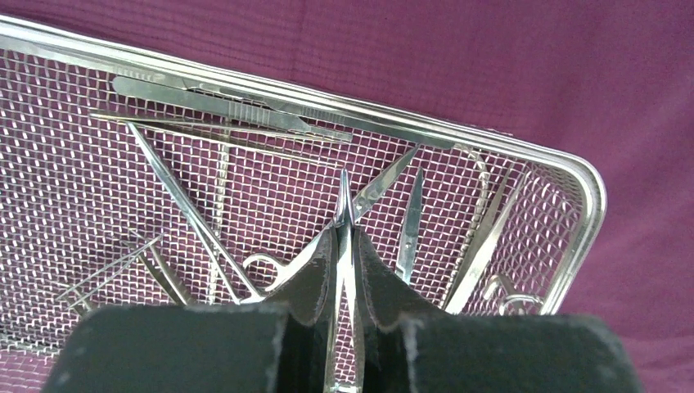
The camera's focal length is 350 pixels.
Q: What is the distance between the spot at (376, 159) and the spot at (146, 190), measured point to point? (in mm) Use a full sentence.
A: The real-world distance between the spot at (376, 159) and the spot at (146, 190) is approximately 136 mm.
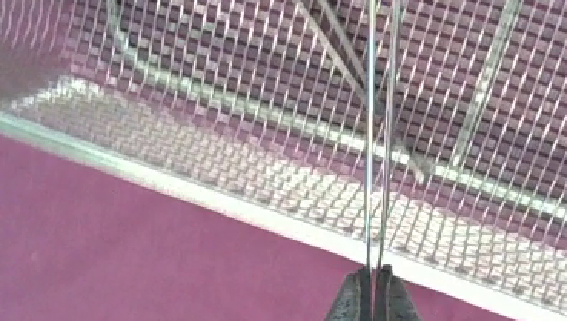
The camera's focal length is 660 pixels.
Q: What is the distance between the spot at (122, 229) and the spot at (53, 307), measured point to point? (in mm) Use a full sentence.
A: The real-world distance between the spot at (122, 229) and the spot at (53, 307) is approximately 59 mm.
